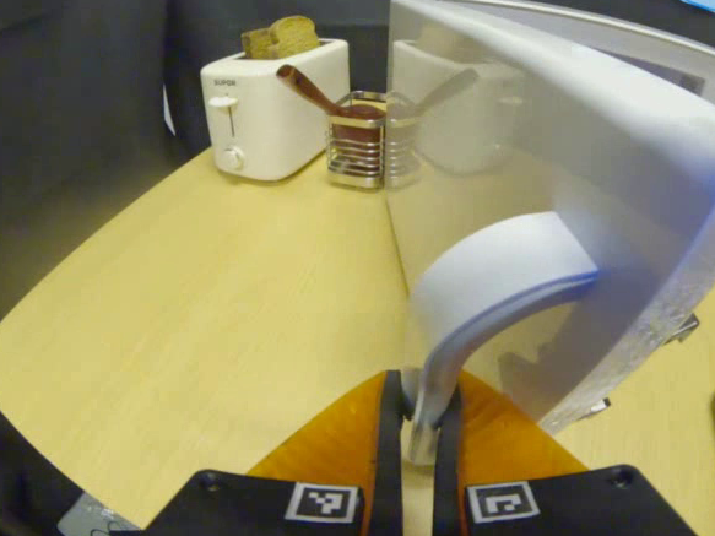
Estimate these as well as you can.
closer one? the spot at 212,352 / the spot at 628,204 the spot at 628,204
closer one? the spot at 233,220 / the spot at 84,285 the spot at 84,285
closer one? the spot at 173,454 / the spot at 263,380 the spot at 173,454
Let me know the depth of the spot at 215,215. 44.9 cm
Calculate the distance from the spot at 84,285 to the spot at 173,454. 23.5 cm
